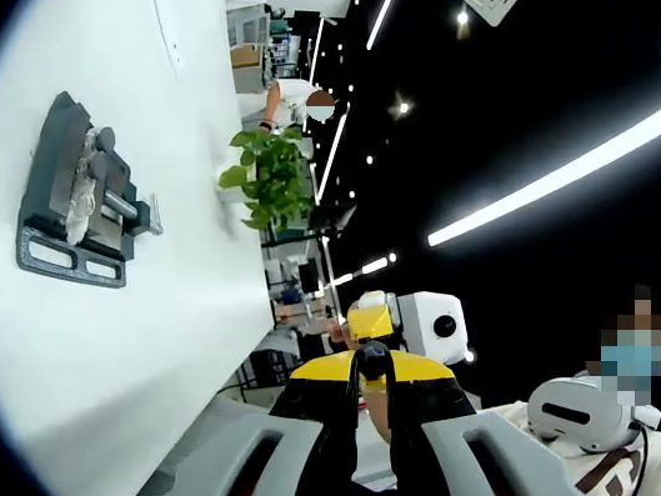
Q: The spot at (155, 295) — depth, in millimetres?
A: 292mm
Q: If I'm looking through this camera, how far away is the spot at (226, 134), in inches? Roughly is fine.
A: 37in
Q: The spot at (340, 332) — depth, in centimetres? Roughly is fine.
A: 25cm
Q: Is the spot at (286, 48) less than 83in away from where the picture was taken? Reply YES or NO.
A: NO
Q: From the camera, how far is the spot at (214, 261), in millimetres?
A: 633mm
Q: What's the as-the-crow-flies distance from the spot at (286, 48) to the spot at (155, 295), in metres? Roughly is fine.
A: 6.13m
